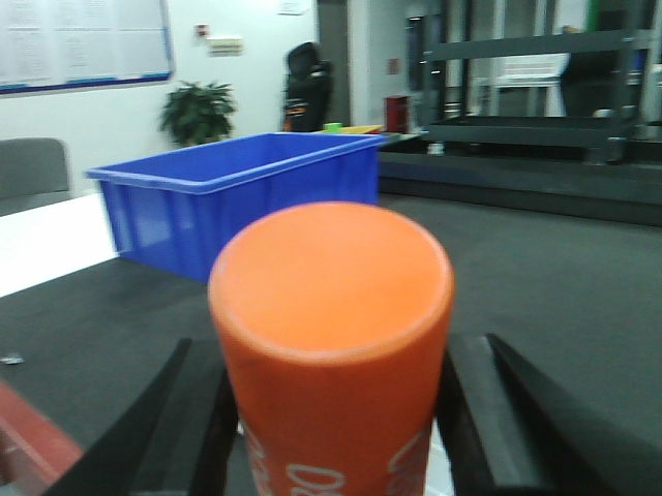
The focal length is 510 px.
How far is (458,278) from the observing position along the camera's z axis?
0.752 metres

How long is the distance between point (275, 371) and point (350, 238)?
0.034m

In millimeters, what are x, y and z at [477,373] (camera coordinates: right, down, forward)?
(28, 27, 97)

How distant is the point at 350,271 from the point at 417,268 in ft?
0.042

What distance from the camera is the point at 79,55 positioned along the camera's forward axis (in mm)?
2997

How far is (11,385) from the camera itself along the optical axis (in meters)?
0.557

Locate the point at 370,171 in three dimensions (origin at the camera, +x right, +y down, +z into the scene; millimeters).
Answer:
(73, -109, 890)

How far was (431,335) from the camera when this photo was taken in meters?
0.086

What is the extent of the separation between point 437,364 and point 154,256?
2.734 ft

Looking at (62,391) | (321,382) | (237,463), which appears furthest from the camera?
(62,391)

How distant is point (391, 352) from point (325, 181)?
0.768 meters

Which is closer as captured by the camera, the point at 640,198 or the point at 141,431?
the point at 141,431

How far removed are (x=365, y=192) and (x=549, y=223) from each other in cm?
34.6

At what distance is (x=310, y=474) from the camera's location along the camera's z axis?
9.4cm

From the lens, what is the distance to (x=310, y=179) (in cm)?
81.8

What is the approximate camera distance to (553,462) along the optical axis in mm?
75

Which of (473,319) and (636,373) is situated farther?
(473,319)

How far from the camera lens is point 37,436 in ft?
1.404

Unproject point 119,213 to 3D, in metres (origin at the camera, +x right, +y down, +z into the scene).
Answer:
(-0.310, -0.029, 0.751)

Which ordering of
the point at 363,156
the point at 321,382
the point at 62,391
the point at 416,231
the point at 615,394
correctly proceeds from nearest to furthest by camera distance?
the point at 321,382
the point at 416,231
the point at 615,394
the point at 62,391
the point at 363,156

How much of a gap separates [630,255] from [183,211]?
2.187 feet

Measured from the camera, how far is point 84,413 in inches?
20.41

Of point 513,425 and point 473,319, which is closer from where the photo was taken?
point 513,425
